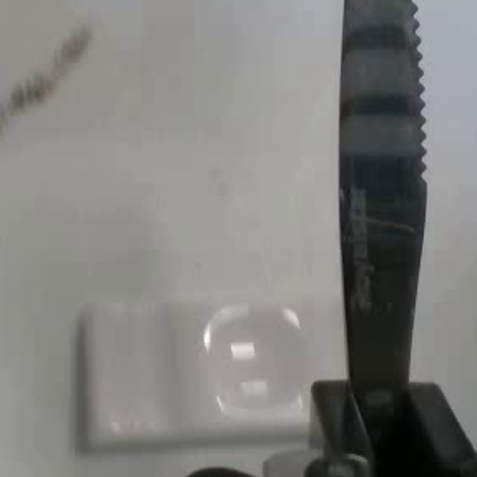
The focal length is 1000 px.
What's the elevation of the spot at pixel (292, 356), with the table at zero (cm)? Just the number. 1.7
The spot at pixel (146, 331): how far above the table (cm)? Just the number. 1.6
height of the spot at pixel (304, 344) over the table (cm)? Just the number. 1.7
